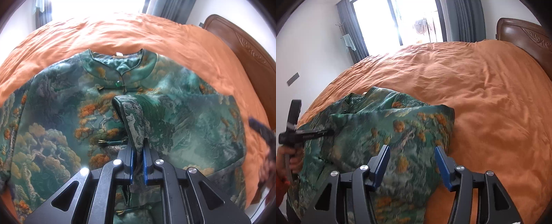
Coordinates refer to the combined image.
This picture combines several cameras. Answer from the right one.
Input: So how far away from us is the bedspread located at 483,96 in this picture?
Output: About 27.1 cm.
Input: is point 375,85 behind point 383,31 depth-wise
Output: no
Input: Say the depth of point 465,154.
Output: 17.4 cm or so.
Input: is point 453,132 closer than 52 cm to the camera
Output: yes
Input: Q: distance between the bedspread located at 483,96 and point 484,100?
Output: About 2.2 cm apart.
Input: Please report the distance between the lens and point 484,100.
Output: It's about 25.7 cm away.
